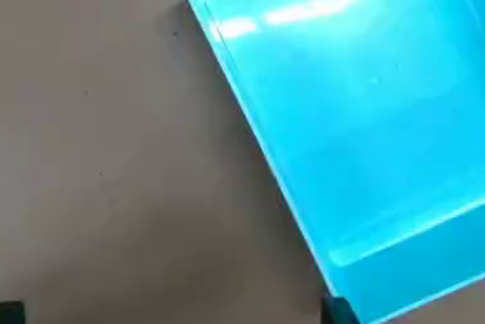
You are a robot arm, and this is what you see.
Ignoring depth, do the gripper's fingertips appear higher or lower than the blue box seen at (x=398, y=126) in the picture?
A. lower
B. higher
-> A. lower
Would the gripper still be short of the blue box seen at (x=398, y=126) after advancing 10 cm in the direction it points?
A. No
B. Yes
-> B. Yes
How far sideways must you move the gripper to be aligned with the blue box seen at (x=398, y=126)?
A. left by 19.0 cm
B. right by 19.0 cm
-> B. right by 19.0 cm
